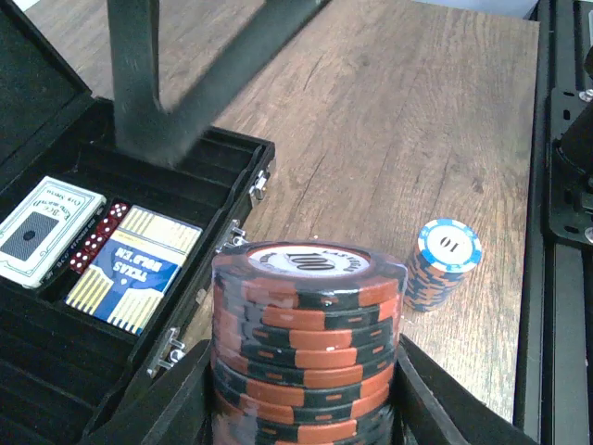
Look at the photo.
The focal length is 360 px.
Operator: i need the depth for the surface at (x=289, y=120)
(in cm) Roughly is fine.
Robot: 39 cm
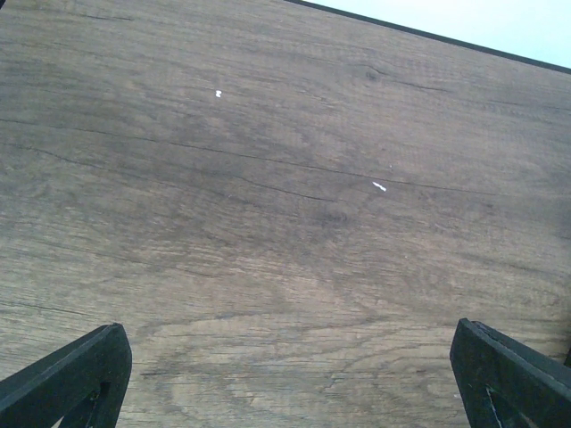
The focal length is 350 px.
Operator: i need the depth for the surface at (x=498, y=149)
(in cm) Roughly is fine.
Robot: 40 cm
